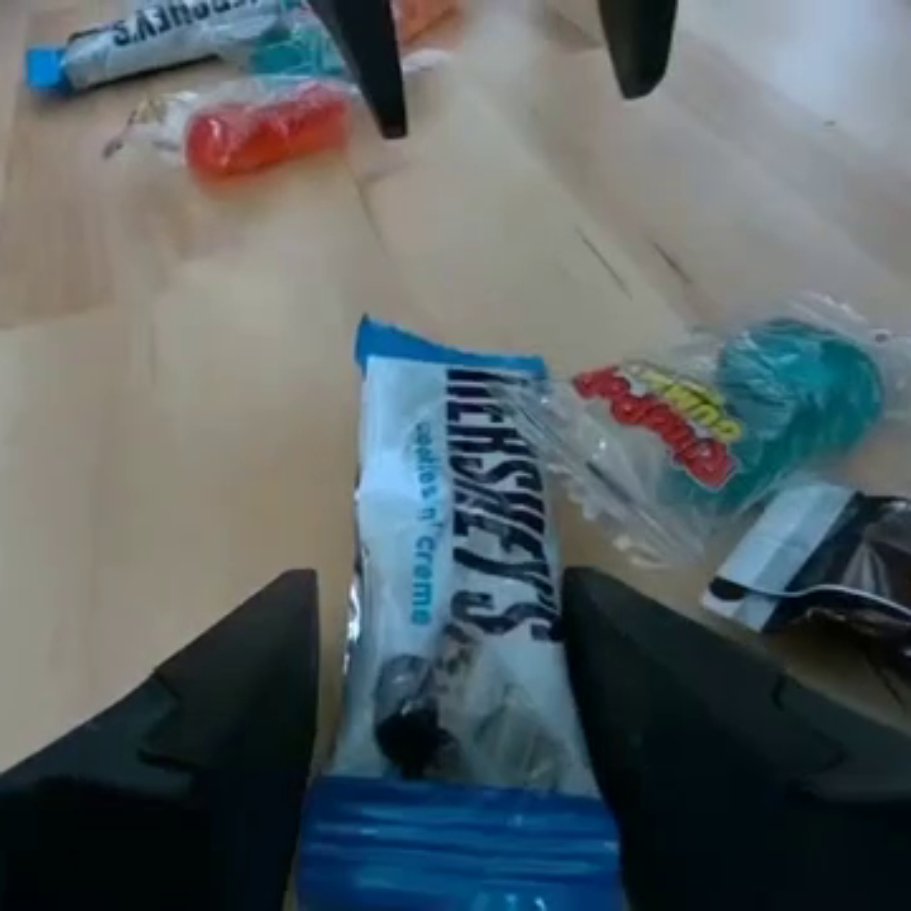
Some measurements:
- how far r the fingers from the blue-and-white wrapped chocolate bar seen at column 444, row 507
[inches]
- Around 0.5 inches to the blue-and-white wrapped chocolate bar seen at column 444, row 507.
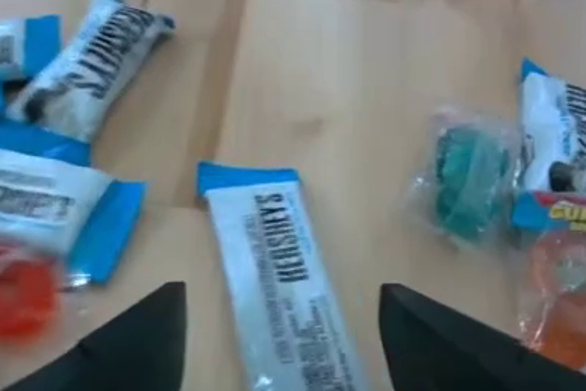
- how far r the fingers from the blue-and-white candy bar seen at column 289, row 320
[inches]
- Around 0.7 inches to the blue-and-white candy bar seen at column 289, row 320.
